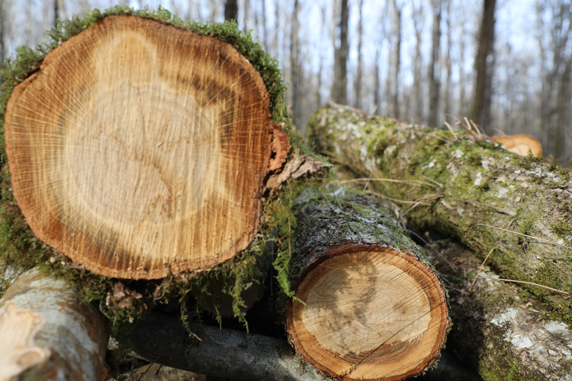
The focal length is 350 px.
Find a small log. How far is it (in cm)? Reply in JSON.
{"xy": [143, 148], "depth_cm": 34.3}
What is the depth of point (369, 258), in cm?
40.7
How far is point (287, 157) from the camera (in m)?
0.362
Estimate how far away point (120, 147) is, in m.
0.342
